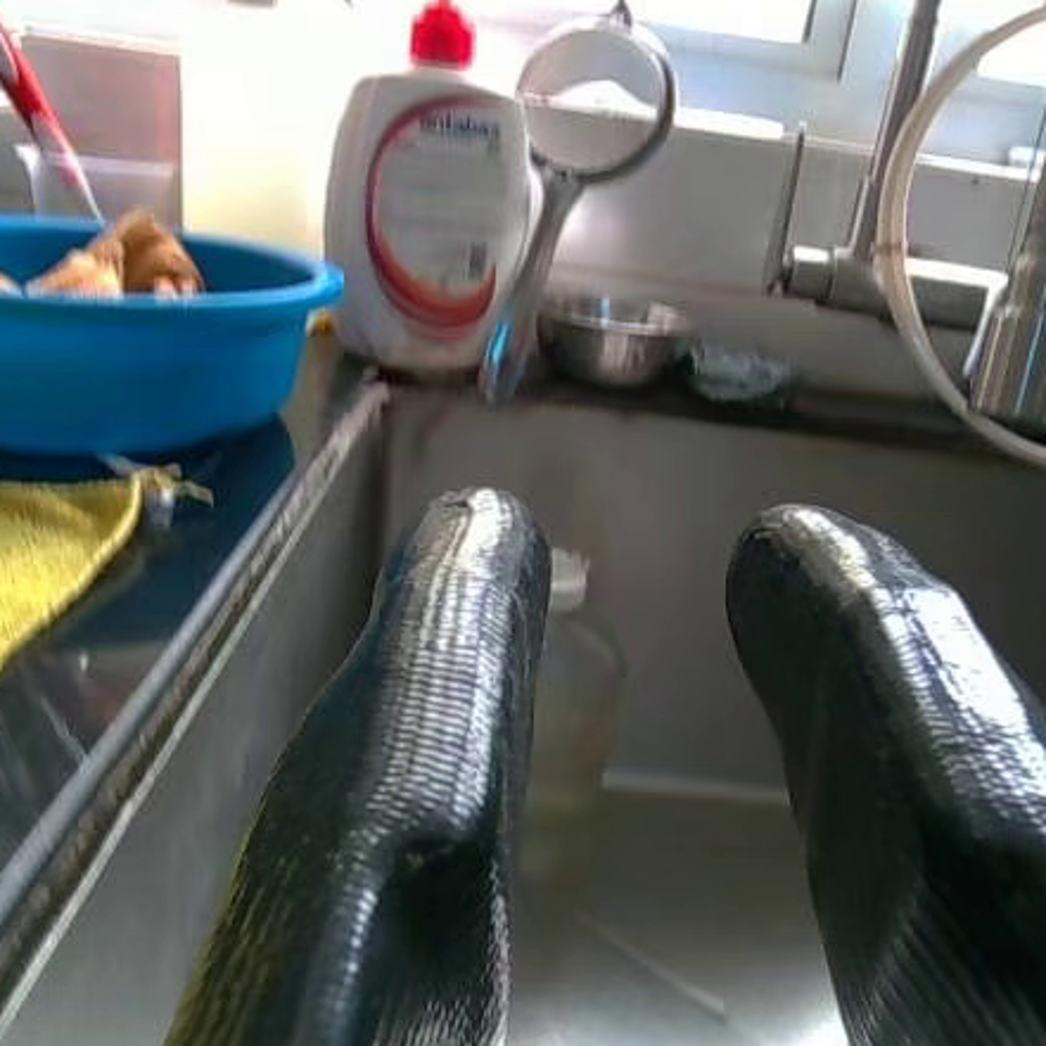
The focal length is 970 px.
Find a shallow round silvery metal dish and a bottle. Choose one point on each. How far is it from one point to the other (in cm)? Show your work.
Shallow round silvery metal dish: at (601, 340), depth ≈ 46.2 cm
Bottle: at (425, 214), depth ≈ 43.4 cm
Gap across the image ≈ 9.5 cm
Depth gap = 46.2 - 43.4 = 2.8 cm
Distance = sqrt(gap across the image^2 + depth gap^2) = sqrt(9.5^2 + 2.8^2) = 9.9 cm
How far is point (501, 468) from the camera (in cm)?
47.5
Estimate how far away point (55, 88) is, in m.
0.440
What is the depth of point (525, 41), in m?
0.462
